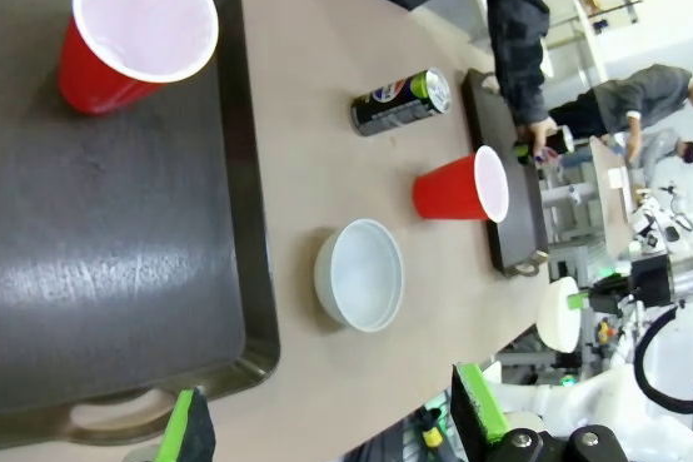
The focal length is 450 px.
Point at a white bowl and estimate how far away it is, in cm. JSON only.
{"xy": [359, 274], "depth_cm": 48.8}
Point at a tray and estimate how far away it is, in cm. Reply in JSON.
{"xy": [89, 253], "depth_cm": 30.4}
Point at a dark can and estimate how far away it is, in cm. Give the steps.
Pixel: (417, 97)
Opposite edges: (393, 82), (406, 123)
Size in the image = √((406 - 393)² + (123 - 82)²) = 43 px
True size ≈ 4.8 cm
Distance = focal length × true size / size in the image = 450 × 4.8 / 43 = 50.2 cm
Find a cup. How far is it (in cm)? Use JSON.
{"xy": [141, 31], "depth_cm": 29.7}
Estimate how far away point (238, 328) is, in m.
0.385
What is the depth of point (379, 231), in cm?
47.2
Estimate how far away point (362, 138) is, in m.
0.545
